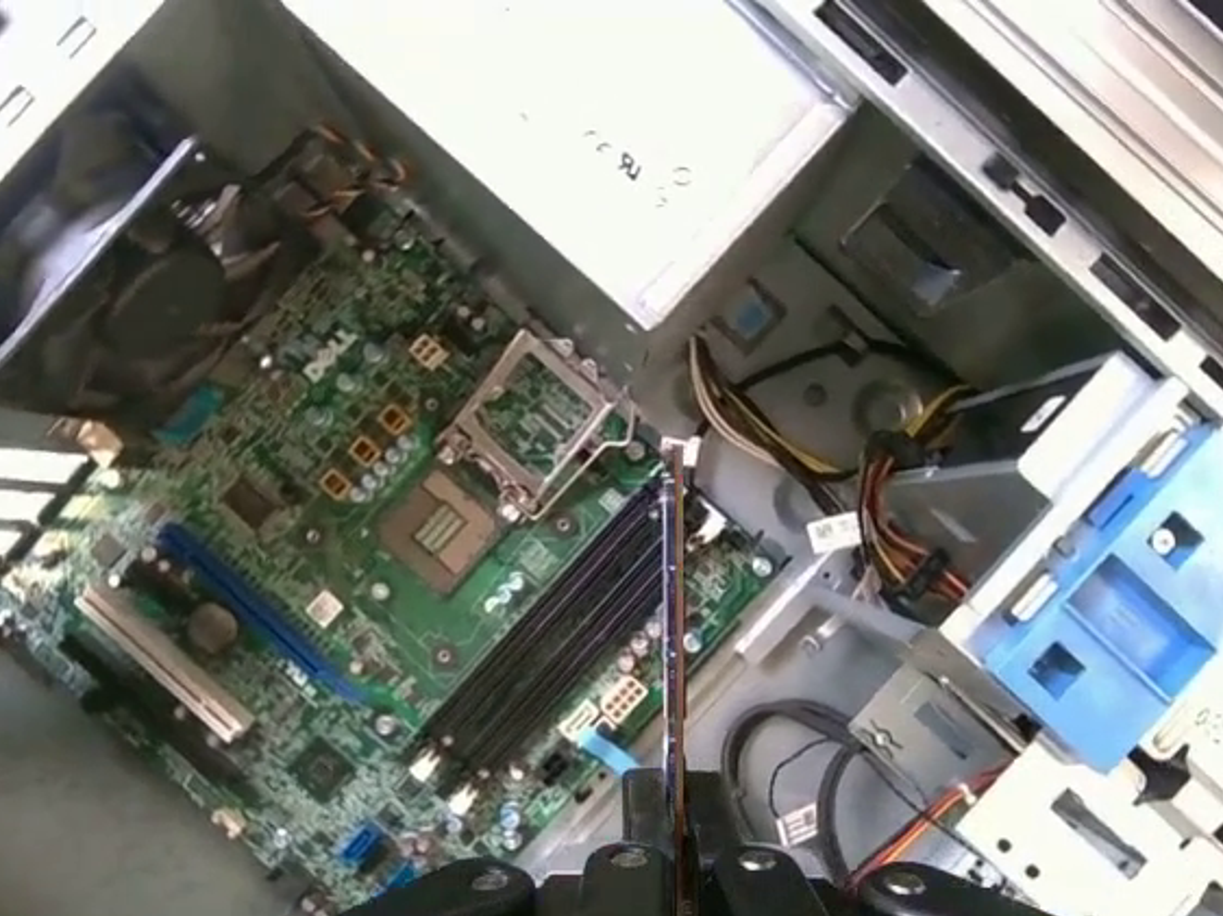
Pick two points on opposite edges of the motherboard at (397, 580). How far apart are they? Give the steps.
True size ≈ 24.9 cm
Endpoints: (186, 793), (600, 376)
Apparent size = sqrt((600 - 186)^2 + (793 - 376)^2) = 588 px
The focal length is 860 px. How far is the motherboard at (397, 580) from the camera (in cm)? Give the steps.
Depth = focal length * true size / apparent size = 860 * 24.9 / 588 = 36.4 cm
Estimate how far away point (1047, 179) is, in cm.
20.7
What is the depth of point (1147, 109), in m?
0.200
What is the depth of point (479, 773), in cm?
35.8
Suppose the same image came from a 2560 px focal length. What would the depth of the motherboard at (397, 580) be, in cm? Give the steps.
Depth = focal length * true size / apparent size = 2560 * 24.9 / 588 = 108.4 cm
